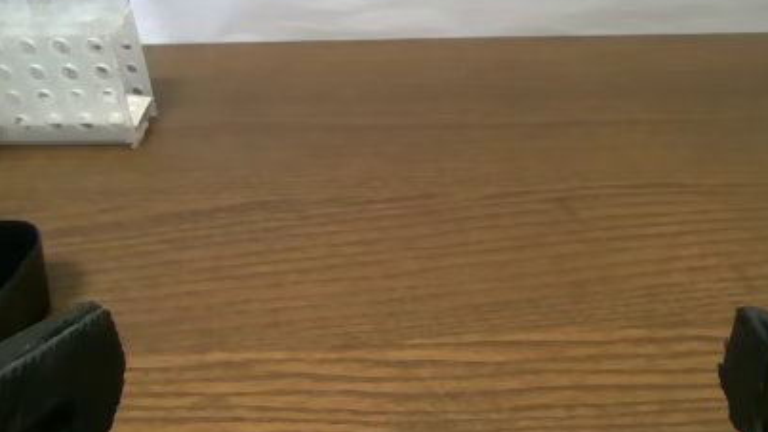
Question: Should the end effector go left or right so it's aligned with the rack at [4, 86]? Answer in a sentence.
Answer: To grasp the rack at [4, 86], the jaws have to slide left.

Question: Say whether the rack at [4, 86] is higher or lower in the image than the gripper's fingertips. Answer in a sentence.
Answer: In the image, the rack at [4, 86] appears higher than the gripper's fingertips.

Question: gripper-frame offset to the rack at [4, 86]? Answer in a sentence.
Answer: In gripper coordinates, the offset from the fingertips to the rack at [4, 86] is 29.6 cm to the left, 9.0 cm down and 32.3 cm forward.

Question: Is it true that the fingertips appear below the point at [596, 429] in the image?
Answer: No.

